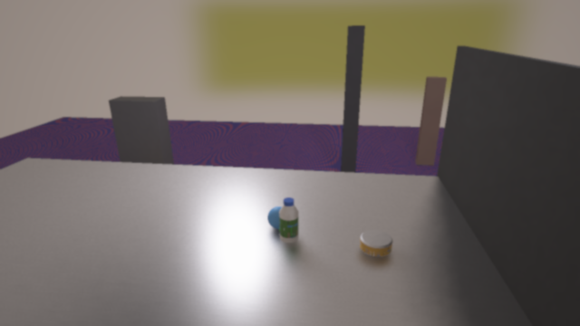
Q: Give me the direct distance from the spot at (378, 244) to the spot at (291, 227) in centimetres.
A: 23.5 cm
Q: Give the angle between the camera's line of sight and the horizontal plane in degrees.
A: 21 deg
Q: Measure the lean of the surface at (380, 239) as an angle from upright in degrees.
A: 90 deg
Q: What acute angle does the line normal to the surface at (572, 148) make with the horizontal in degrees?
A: 0 deg
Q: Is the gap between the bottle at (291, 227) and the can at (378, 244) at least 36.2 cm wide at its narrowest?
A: No
